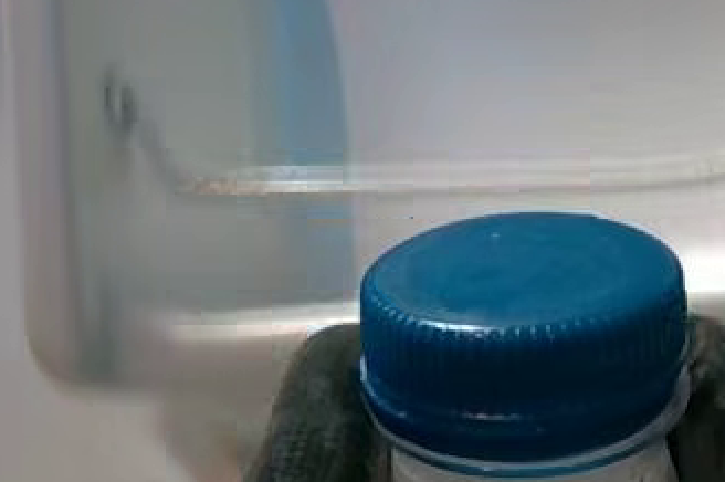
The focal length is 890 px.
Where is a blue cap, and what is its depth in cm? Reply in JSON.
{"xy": [524, 337], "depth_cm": 6.9}
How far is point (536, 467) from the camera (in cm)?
7.4
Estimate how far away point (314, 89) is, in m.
0.190
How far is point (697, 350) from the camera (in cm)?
8.7
